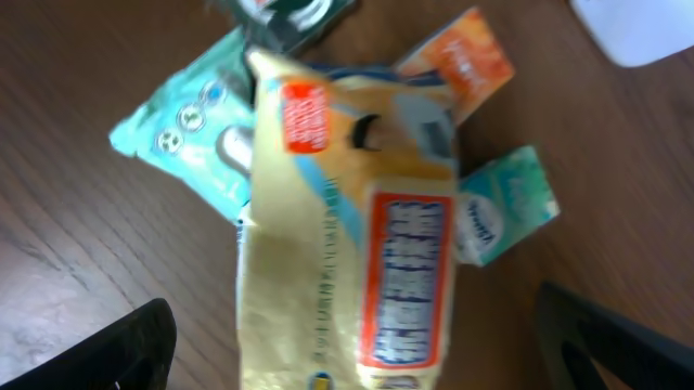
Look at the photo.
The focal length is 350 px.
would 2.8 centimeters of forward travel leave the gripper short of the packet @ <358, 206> Yes.
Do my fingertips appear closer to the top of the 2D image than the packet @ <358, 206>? No.
